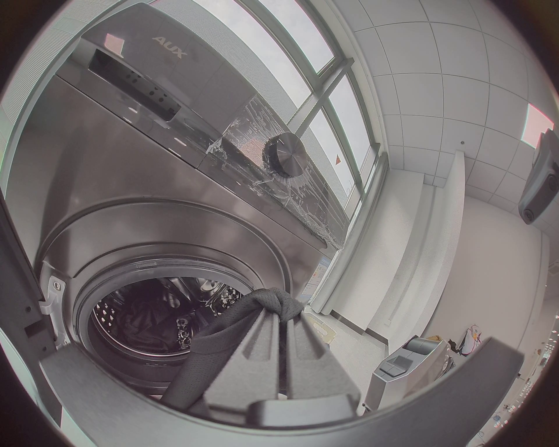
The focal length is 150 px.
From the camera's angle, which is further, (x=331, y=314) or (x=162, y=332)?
(x=331, y=314)

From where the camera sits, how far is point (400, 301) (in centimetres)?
176.1

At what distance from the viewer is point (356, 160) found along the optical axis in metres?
1.94

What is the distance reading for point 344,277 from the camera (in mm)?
2051

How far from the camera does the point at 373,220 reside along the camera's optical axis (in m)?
2.22

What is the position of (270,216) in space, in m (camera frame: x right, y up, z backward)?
(-0.012, 0.009, -0.209)

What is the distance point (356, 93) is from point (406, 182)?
1.71 m

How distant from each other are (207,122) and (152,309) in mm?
439

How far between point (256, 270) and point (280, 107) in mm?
1236

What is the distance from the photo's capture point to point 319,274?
0.37 m

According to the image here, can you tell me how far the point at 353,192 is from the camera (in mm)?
2113

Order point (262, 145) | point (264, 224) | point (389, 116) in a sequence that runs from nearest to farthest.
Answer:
point (262, 145), point (264, 224), point (389, 116)

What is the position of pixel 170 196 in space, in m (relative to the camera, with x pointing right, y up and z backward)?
(-0.106, 0.026, -0.127)

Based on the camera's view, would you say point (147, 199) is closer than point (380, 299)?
Yes

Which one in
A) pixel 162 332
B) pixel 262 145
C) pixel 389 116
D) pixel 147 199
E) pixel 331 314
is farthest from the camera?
pixel 331 314

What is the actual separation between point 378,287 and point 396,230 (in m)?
0.92

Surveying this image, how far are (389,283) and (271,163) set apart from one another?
2.47m

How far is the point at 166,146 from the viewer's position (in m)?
0.11

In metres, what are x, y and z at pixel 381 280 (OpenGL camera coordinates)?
(1.487, -0.835, -1.865)

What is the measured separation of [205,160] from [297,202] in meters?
0.14

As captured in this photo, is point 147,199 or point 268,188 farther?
point 268,188

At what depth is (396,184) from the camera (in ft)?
7.22

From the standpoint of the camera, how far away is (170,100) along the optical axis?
3.63 inches
